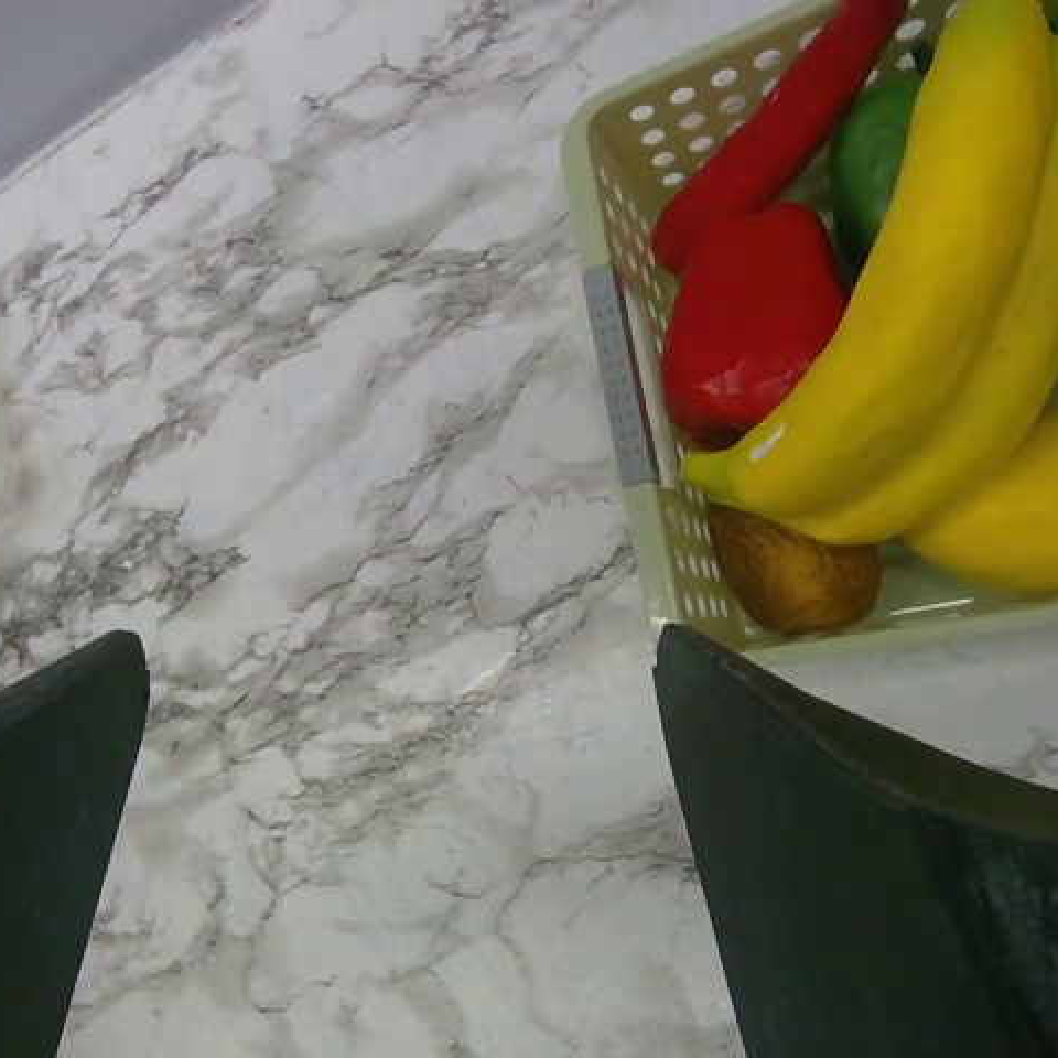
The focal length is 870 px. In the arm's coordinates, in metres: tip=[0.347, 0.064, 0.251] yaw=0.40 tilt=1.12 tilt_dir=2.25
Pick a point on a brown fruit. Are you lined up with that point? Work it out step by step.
Brown fruit: pixel (796, 585)
Where the gripper would land if lowered vertically: (699, 668)
Offset right in the picture ≈ 0.045 m
Offset up in the picture ≈ 0.027 m
Picture right, in the arm's axes = (cos(yaw), sin(yaw)) = (cos(0.40), sin(0.40)) = (0.921, 0.389)
Picture up, in the arm's axes = (-sin(yaw), cos(yaw)) = (-0.389, 0.921)
Move = offset right × picture right + offset up × picture up = 0.045 × (0.921, 0.389) + 0.027 × (-0.389, 0.921) = (0.031, 0.042) m
Target = tip + move = (0.347, 0.064) + (0.031, 0.042) = (0.378, 0.106) m
Distance to move = √(0.031² + 0.042²) = 0.052 m
Lined up (within 0.02 m)? 0.052 ≥ 0.02, so no
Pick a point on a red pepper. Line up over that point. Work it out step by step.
Red pepper: pixel (768, 153)
Where the gripper would land if lowered vertically: (699, 668)
Offset right in the picture ≈ 0.049 m
Offset up in the picture ≈ 0.180 m
Picture right, in the arm's axes = (cos(yaw), sin(yaw)) = (cos(0.40), sin(0.40)) = (0.921, 0.389)
Picture up, in the arm's axes = (-sin(yaw), cos(yaw)) = (-0.389, 0.921)
Move = offset right × picture right + offset up × picture up = 0.049 × (0.921, 0.389) + 0.180 × (-0.389, 0.921) = (-0.025, 0.185) m
Target = tip + move = (0.347, 0.064) + (-0.025, 0.185) = (0.322, 0.249) m
Distance to move = √((-0.025)² + 0.185²) = 0.187 m
Lined up already (within 0.02 m)? 0.187 ≥ 0.02, so no
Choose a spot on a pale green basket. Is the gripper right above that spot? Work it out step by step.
Pale green basket: pixel (635, 142)
Where the gripper would land if lowered vertically: (699, 668)
Offset right in the picture ≈ 0.003 m
Offset up in the picture ≈ 0.197 m
Picture right, in the arm's axes = (cos(yaw), sin(yaw)) = (cos(0.40), sin(0.40)) = (0.921, 0.389)
Picture up, in the arm's axes = (-sin(yaw), cos(yaw)) = (-0.389, 0.921)
Move = offset right × picture right + offset up × picture up = 0.003 × (0.921, 0.389) + 0.197 × (-0.389, 0.921) = (-0.074, 0.183) m
Target = tip + move = (0.347, 0.064) + (-0.074, 0.183) = (0.273, 0.247) m
Distance to move = √((-0.074)² + 0.183²) = 0.197 m
Lined up (within 0.02 m)? 0.197 ≥ 0.02, so no
